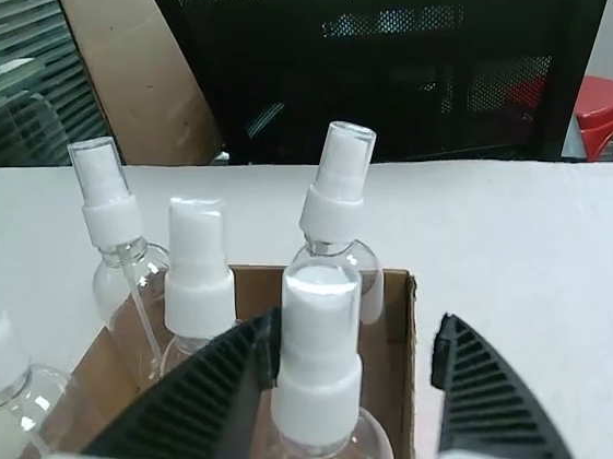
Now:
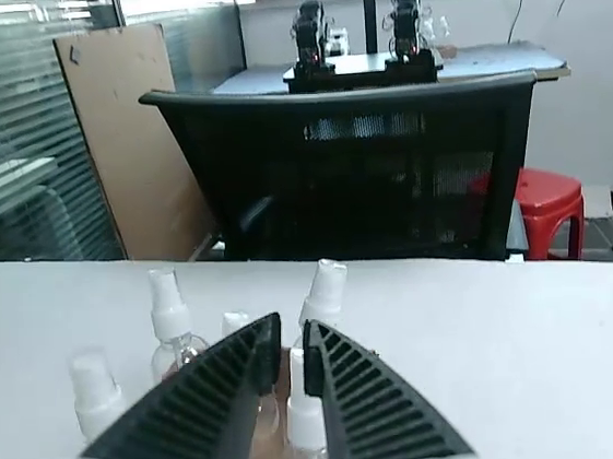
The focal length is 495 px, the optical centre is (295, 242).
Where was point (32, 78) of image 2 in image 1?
out of view
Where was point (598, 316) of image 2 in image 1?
out of view
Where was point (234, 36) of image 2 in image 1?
out of view
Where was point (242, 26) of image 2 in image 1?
out of view
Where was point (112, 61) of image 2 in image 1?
out of view
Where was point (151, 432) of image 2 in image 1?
on the gripper
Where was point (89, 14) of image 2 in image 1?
out of view
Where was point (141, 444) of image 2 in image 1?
on the gripper
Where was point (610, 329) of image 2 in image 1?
out of view
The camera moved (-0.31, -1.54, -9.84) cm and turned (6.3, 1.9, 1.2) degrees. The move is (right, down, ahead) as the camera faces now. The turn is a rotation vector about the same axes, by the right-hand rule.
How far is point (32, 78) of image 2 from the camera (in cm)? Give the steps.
Match in image 1: out of view, so can't triangulate
Depth ≈ 93.4 cm
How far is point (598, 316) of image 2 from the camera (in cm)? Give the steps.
Match in image 1: out of view, so can't triangulate
Depth ≈ 46.1 cm
